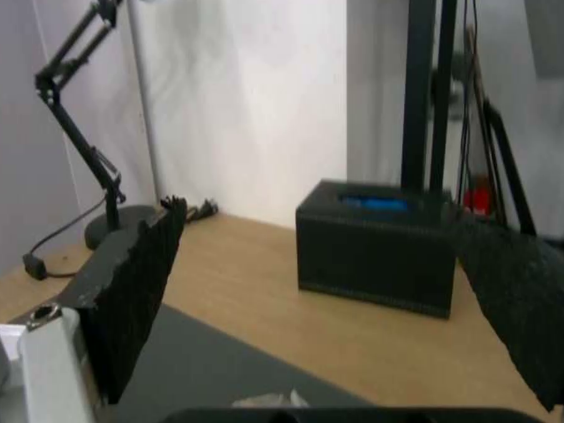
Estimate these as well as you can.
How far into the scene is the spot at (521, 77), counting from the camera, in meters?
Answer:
1.973
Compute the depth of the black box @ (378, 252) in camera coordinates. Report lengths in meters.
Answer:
0.376
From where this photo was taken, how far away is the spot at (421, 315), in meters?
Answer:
0.373
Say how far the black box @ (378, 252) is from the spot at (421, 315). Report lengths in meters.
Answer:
0.078
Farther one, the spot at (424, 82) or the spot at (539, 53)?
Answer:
spot at (539, 53)
